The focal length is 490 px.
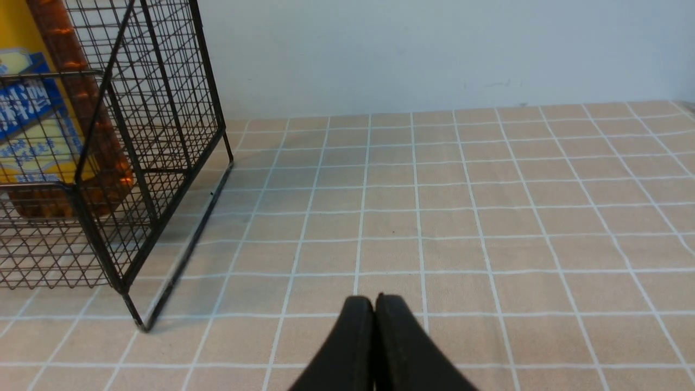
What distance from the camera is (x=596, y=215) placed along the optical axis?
396mm

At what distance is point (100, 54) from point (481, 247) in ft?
1.426

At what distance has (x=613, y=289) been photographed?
330 mm

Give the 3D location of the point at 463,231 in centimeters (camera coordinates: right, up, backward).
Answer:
(8.4, -2.1, -39.3)

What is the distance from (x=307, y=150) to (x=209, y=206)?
12.5cm

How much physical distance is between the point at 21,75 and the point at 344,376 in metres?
0.325

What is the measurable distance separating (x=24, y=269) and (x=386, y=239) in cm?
28.4

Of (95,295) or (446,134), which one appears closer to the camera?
(95,295)

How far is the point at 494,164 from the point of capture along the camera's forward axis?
0.471m

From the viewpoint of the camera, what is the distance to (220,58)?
557mm

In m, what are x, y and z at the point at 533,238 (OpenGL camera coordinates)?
(0.135, -0.026, -0.379)

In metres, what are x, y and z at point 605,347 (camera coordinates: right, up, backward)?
(0.147, -0.085, -0.293)

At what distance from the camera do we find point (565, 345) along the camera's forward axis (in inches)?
11.66

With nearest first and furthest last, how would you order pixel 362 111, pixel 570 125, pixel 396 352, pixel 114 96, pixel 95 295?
pixel 396 352 → pixel 114 96 → pixel 95 295 → pixel 570 125 → pixel 362 111

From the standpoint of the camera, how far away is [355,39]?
535mm

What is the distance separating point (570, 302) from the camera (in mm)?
324

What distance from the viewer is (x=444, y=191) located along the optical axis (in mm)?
439

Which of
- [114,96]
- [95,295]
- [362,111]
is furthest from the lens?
[362,111]

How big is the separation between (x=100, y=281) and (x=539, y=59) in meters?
0.477

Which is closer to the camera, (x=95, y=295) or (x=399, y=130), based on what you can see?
(x=95, y=295)

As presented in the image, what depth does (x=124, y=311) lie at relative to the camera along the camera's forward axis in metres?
0.349

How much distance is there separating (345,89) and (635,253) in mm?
347

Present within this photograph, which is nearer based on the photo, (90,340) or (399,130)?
(90,340)
